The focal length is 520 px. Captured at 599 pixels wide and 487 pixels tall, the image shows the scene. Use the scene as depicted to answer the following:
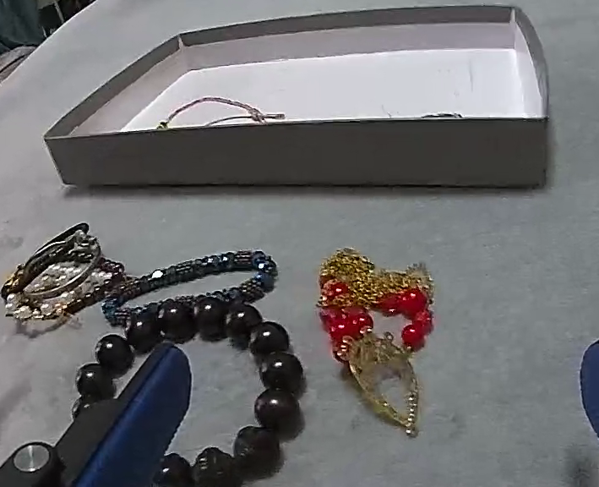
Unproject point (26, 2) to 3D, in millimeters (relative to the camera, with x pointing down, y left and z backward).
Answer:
(-988, 1214, -1842)

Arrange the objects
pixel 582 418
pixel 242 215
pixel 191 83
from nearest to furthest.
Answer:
pixel 582 418 → pixel 242 215 → pixel 191 83

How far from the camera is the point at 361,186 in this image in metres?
0.250

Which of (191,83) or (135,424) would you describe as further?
(191,83)

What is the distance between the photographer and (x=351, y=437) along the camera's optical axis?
0.150 meters

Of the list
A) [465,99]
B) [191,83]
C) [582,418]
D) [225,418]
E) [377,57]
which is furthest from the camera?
[191,83]

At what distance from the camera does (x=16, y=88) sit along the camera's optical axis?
0.571m

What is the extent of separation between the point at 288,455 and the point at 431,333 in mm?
64

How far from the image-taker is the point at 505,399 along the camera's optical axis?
0.146 meters

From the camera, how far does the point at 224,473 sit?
141mm

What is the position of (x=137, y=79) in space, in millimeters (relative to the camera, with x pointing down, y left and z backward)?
(-128, 134, -390)

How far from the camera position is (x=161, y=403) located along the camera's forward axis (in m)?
0.104

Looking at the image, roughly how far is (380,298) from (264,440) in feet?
0.231

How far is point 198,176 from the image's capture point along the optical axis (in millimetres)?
272

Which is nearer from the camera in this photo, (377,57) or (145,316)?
(145,316)

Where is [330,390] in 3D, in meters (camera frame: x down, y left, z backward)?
(0.048, -0.009, -0.166)

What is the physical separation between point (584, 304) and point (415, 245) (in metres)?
0.074

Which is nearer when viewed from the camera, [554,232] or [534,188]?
[554,232]

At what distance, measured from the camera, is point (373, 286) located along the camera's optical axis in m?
0.197

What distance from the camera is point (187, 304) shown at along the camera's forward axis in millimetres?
205

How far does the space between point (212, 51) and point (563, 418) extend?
0.397 m

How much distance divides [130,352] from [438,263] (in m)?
0.126

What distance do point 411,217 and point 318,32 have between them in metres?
0.230
